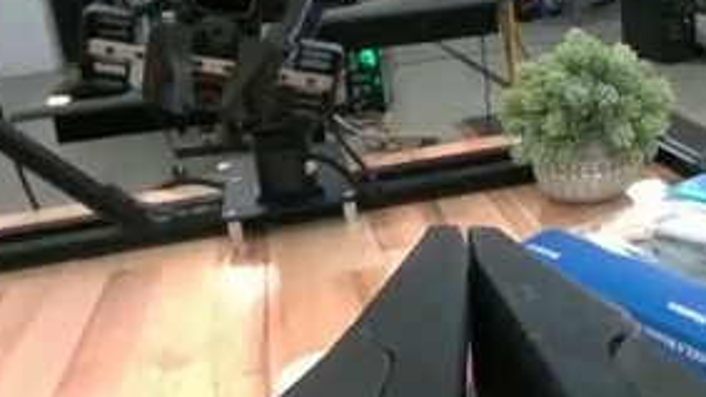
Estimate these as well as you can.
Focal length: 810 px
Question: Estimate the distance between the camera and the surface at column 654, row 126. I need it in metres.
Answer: 0.650 meters.

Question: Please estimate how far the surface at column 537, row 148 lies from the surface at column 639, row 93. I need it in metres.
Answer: 0.097 meters.

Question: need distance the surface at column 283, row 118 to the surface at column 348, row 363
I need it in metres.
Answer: 0.704 meters.

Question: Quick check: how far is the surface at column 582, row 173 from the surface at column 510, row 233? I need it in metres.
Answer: 0.082 meters.

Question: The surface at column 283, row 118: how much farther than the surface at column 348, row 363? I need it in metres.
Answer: 0.695 meters.

